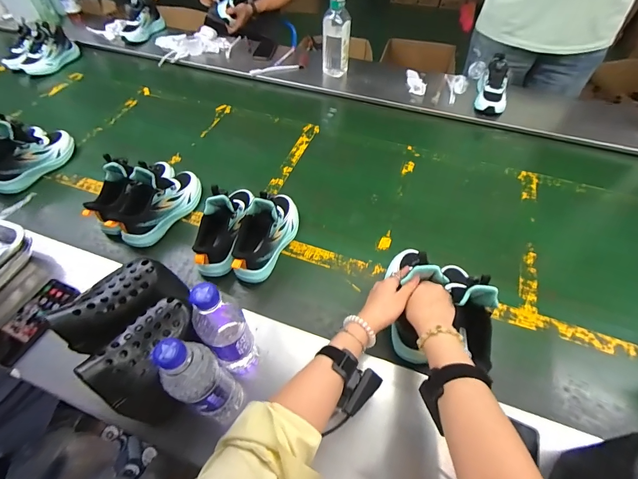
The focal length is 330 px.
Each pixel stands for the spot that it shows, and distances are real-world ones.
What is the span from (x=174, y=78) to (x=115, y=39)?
40.5cm

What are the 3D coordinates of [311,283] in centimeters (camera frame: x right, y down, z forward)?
(-1.5, 9.1, 67.9)

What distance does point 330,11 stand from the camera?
1011 mm

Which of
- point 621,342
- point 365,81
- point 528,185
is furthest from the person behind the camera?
point 365,81

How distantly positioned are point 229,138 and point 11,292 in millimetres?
624

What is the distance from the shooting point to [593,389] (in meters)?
0.561

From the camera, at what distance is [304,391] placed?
427mm

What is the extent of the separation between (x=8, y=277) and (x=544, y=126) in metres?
1.706

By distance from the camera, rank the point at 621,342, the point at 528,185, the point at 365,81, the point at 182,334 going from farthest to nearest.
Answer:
the point at 365,81 > the point at 528,185 > the point at 621,342 > the point at 182,334

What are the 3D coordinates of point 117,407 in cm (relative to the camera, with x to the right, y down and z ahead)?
(-26.1, 21.8, 42.7)

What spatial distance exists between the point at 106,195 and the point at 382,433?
716mm

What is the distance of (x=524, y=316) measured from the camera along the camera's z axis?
24.87 inches

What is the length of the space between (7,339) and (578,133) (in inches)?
65.76

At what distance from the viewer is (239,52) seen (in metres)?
1.242

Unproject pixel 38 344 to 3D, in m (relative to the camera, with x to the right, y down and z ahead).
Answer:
(-0.502, 0.188, 0.589)

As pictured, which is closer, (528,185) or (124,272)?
(124,272)

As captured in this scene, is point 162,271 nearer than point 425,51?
Yes

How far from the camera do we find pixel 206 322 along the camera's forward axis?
473mm

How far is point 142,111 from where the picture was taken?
103.6 cm

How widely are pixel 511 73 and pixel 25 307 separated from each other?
1586mm

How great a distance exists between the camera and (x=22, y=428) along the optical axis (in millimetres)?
800

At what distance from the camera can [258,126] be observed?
3.281ft

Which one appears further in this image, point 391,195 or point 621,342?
point 391,195
